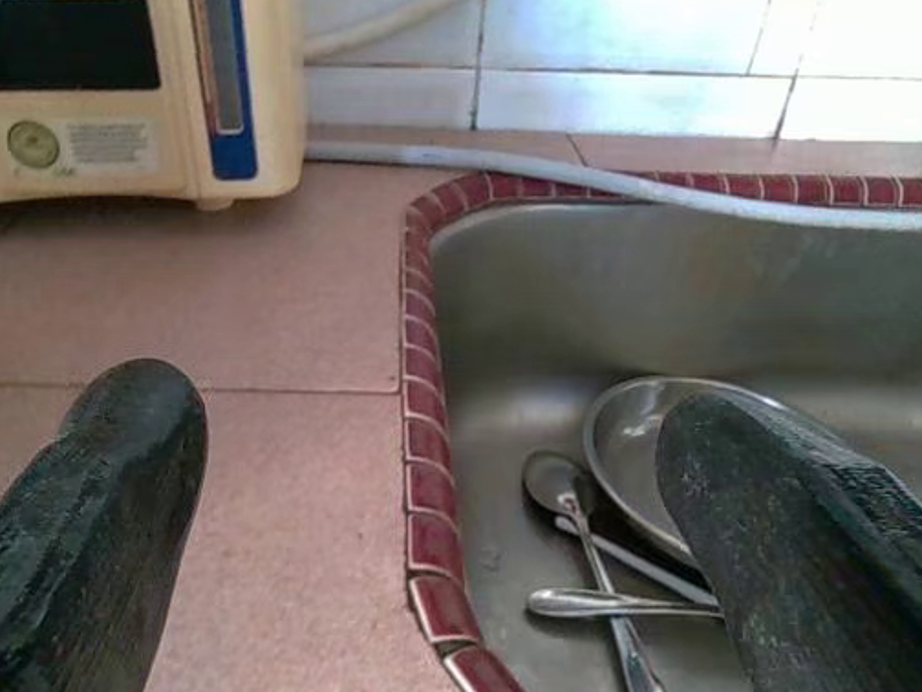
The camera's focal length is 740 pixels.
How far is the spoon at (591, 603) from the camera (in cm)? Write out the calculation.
Real span ≈ 8.0 cm
Endpoints: (527, 603), (688, 603)
Span in the image = 688 - 527 = 161 px
Distance from the camera = focal length × real span / span in the image = 740 × 8.0 / 161 = 36.8 cm
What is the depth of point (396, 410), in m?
0.237
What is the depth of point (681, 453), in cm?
10.1
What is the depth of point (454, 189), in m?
0.386
